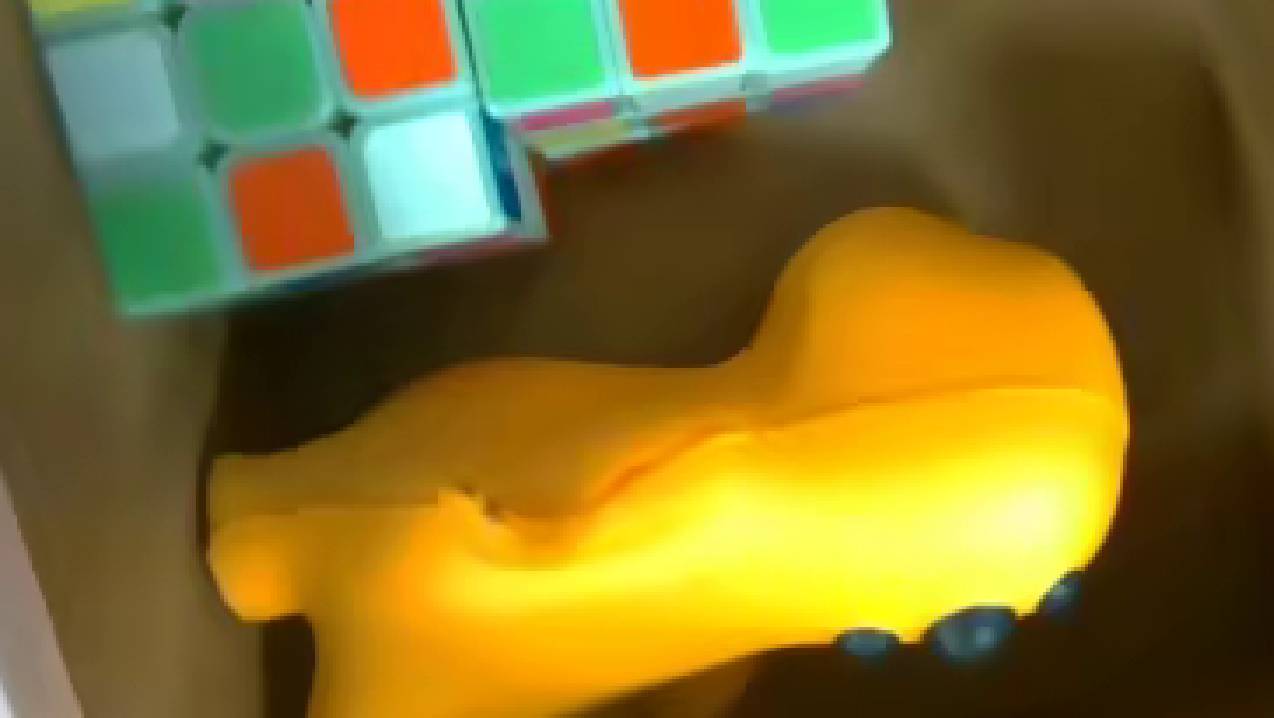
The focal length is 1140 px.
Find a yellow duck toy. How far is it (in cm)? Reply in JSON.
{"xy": [572, 530], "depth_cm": 15.5}
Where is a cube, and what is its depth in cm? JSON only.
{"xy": [383, 12], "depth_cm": 15.2}
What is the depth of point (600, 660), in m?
0.163
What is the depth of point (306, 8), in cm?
15.2
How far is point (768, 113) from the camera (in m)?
0.211
